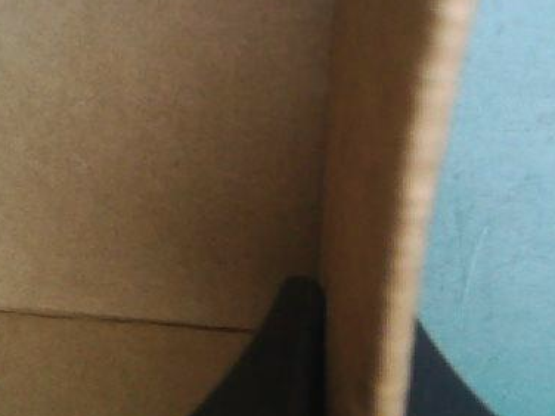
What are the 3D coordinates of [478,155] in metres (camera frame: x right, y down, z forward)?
(0.062, -0.016, 0.220)

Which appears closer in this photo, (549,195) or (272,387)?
(272,387)

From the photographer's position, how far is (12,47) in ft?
0.61

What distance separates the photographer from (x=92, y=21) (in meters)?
0.18

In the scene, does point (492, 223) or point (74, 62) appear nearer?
point (74, 62)

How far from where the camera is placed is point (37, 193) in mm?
196

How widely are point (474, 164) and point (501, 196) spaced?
0.043ft

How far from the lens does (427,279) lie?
22.5cm

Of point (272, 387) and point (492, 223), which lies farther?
point (492, 223)

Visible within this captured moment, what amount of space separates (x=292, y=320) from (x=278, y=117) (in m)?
0.09

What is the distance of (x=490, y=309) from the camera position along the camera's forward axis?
0.23 metres

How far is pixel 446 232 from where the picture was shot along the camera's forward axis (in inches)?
8.78

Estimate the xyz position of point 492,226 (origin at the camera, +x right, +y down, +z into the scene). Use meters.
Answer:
(0.066, 0.006, 0.223)

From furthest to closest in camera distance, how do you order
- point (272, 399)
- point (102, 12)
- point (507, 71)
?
point (507, 71), point (102, 12), point (272, 399)

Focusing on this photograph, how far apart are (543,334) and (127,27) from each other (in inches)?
6.07

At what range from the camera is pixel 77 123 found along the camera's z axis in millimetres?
189

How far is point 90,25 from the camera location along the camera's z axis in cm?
18.2

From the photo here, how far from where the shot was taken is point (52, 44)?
0.605 ft

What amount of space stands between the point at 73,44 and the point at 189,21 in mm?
30

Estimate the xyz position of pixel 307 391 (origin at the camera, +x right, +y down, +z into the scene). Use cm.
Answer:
(0.4, 2.2, 9.0)

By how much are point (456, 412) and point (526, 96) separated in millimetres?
157

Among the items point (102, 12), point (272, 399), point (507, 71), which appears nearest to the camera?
point (272, 399)
